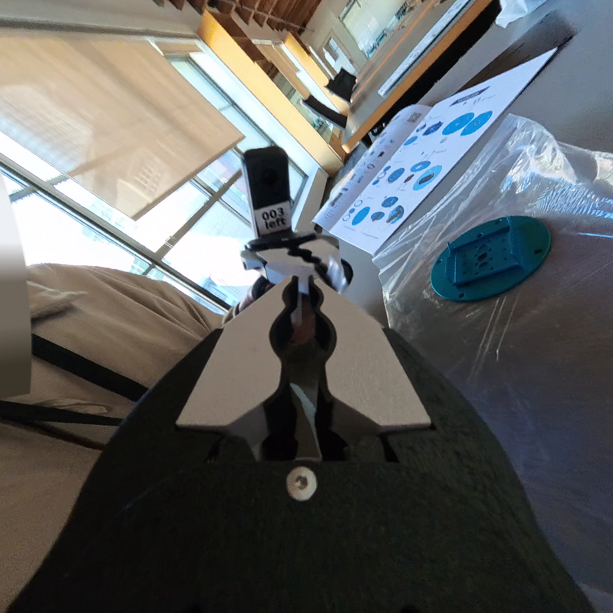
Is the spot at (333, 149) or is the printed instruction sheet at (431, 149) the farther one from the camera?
The spot at (333, 149)
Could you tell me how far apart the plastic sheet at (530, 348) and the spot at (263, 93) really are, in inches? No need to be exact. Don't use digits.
Two hundred three inches
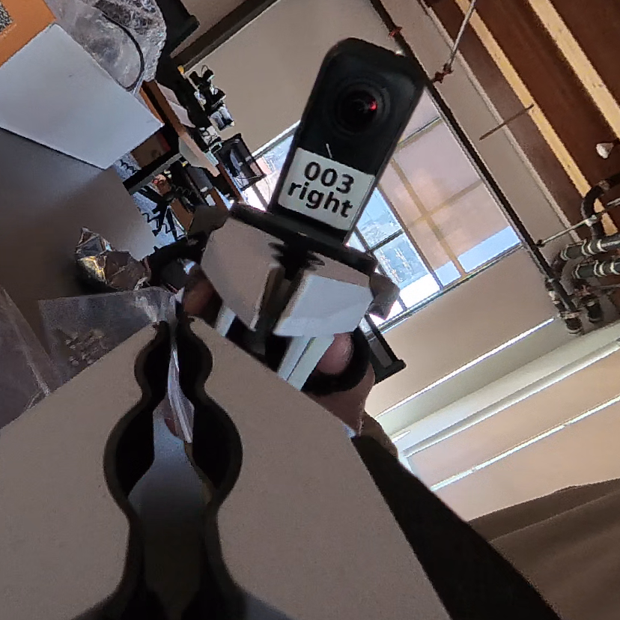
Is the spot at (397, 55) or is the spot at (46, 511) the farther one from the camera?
The spot at (397, 55)
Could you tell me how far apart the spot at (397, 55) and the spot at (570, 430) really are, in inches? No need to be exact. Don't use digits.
One hundred seventy-nine inches
